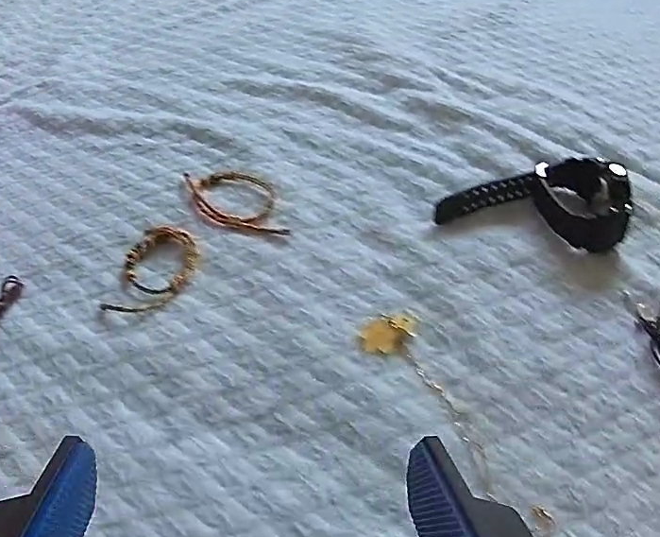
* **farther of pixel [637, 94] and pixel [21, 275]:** pixel [637, 94]
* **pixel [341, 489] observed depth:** 25.9 centimeters
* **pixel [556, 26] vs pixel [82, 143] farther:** pixel [556, 26]
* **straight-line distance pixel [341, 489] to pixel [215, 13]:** 52.3 centimeters
